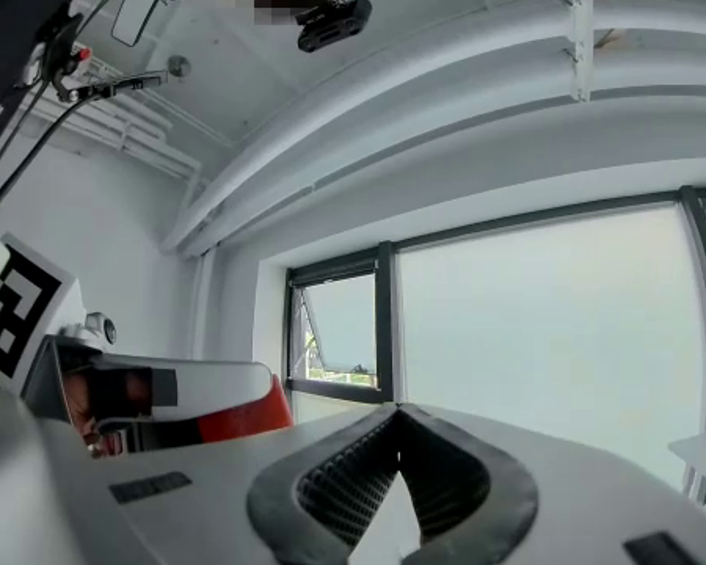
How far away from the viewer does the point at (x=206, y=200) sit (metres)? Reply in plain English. The camera's distance to the point at (x=206, y=200) comes out to 1.30 meters.
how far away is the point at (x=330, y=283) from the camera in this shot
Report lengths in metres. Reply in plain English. The point at (x=330, y=283) lies at roughly 1.72 meters from the camera.
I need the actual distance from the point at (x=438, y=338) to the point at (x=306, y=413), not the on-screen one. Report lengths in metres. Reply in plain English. As the crow flies, the point at (x=438, y=338) to the point at (x=306, y=413) is 1.14 meters.
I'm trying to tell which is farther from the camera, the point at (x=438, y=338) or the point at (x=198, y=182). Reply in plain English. Comparing how far the point at (x=438, y=338) and the point at (x=198, y=182) are from the camera, the farther is the point at (x=198, y=182).
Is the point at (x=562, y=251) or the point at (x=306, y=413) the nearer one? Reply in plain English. In the comparison between the point at (x=562, y=251) and the point at (x=306, y=413), the closer to the camera is the point at (x=562, y=251).
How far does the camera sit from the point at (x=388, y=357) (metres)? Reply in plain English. From the look of it, the point at (x=388, y=357) is 1.21 meters from the camera.
